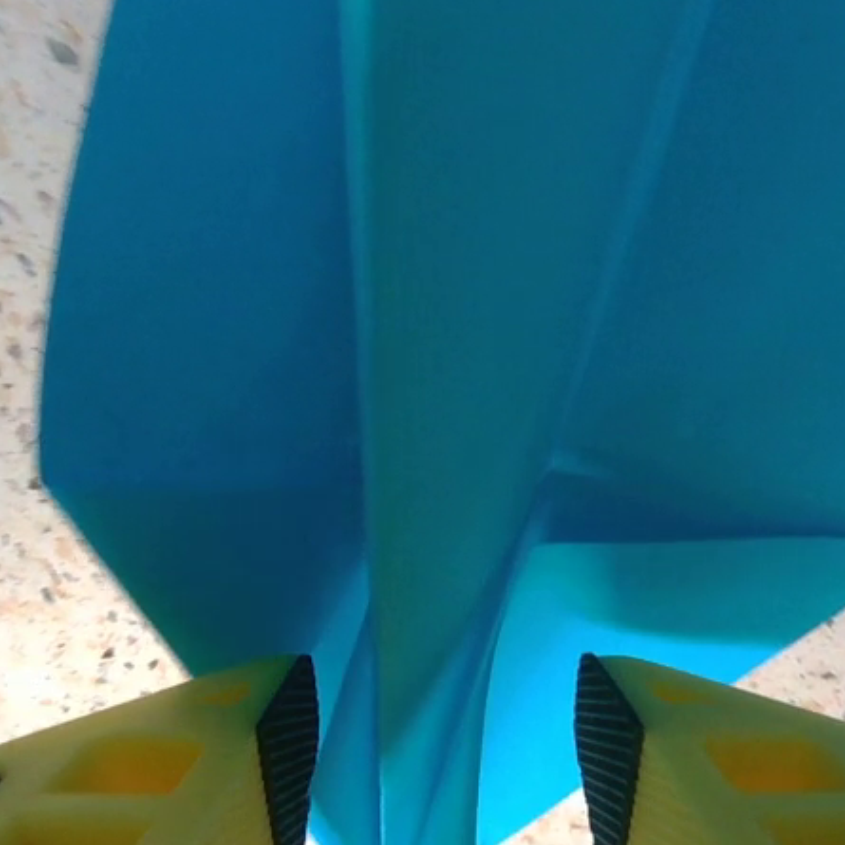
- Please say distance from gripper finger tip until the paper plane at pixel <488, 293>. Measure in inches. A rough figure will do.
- Distance is 2 in.
